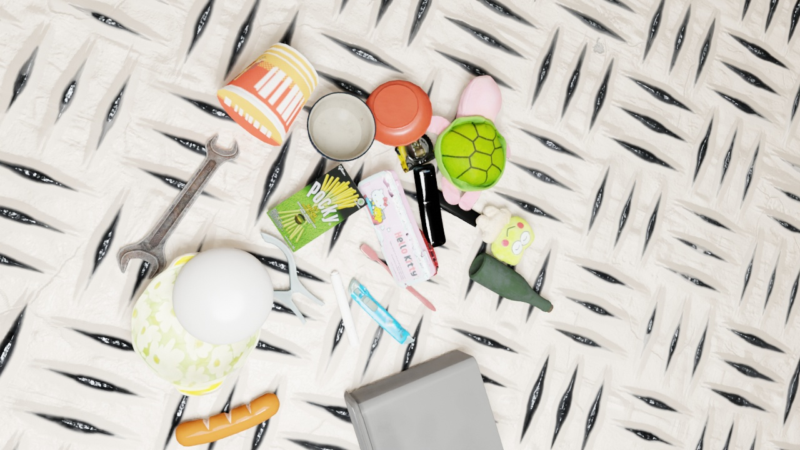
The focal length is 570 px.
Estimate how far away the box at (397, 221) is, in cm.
97.7
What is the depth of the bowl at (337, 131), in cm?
97.1
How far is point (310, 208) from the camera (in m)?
0.945
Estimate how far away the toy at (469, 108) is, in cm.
102.3
